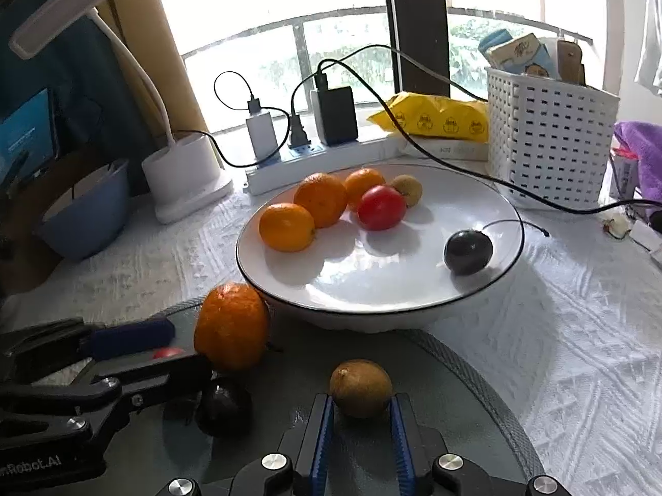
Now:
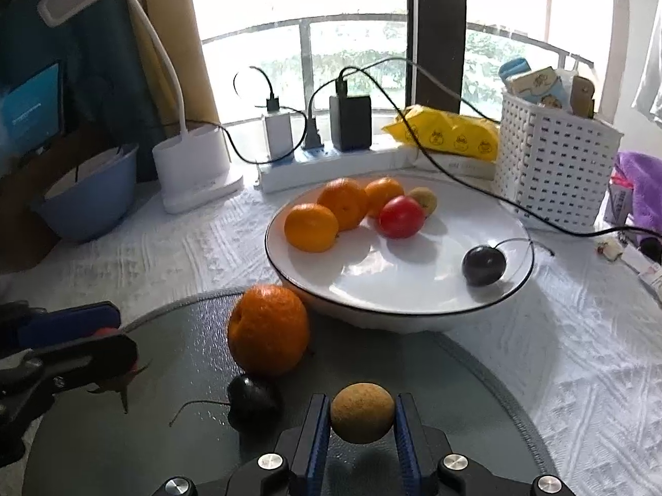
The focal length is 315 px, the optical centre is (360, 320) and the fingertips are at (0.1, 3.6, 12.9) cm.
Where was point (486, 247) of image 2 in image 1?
[470, 231]
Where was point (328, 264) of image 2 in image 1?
[305, 263]
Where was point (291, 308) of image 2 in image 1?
[249, 309]
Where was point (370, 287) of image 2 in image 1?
[347, 285]
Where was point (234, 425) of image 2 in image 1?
[203, 429]
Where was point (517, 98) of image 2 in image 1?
[499, 70]
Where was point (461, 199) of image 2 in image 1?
[449, 184]
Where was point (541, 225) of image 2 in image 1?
[540, 204]
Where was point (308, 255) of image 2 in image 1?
[284, 255]
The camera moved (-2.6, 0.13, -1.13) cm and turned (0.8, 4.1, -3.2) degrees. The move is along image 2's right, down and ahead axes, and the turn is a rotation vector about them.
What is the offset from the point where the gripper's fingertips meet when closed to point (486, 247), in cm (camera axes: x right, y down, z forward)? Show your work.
Match in image 1: (470, 231)
Lens distortion: too large to triangulate
Estimated depth ≈ 17.4 cm
Right of the camera ≈ 7.5 cm
Down from the camera ≈ -4.4 cm
From the fingertips = (right, down, depth) - fingertips = (7.5, -4.4, 17.4) - (0.1, 3.6, 12.9) = (7.4, -8.0, 4.5) cm
Would closing now pinch that exact spot? no
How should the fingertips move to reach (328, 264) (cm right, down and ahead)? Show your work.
Match in image 1: (305, 263)
Lens distortion: small
Corrected for the turn = (305, 263) rotated by (-0.8, -4.1, 3.2) degrees = (285, 263)
Parallax in x = 285 - 328 = -43 px
Pixels from centre = 285 - 360 = -75 px
Depth = (focal length * move right - pixels from centre * move ahead) / parallax = (315 * (-2.6) - (-75) * (-1.13)) / (-43) = (-819 - 84.75) / (-43) = -903.75 / (-43) = 21.0 cm
Right of the camera = (x - centre x) * depth / focal length = (328 - 360) * 21.0 / 315 = -2.1 cm
Down from the camera = (y - centre y) * depth / focal length = (264 - 320) * 21.0 / 315 = -3.7 cm
From the fingertips = (right, down, depth) - fingertips = (-2.1, -3.7, 21.0) - (0.1, 3.6, 12.9) = (-2.2, -7.3, 8.1) cm
Would closing now pinch that exact spot? no
